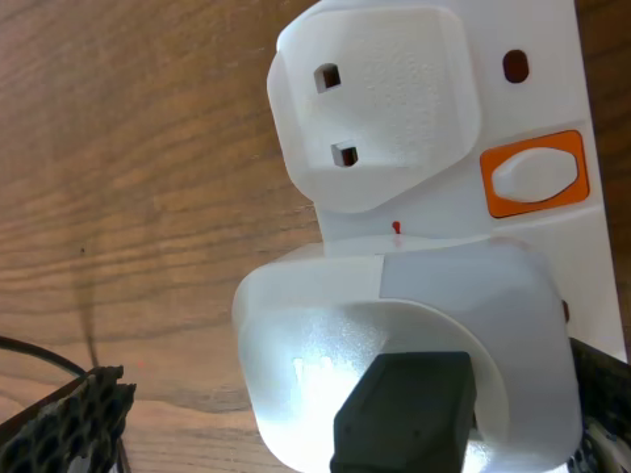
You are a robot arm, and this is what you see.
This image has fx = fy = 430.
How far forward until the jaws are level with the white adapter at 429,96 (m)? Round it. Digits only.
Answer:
0.03
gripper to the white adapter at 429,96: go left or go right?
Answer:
right
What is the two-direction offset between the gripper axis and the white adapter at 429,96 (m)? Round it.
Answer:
0.02 to the right / 0.06 up
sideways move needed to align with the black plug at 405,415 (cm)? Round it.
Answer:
1 to the right
